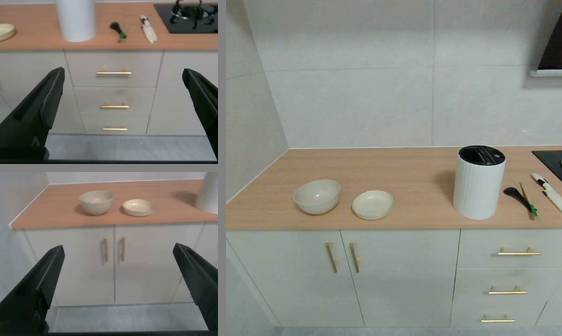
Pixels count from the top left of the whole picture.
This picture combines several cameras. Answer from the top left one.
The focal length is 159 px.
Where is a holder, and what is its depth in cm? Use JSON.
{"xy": [74, 14], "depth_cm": 51.5}
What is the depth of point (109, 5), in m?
0.948
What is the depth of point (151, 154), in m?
0.988
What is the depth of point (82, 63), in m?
0.625
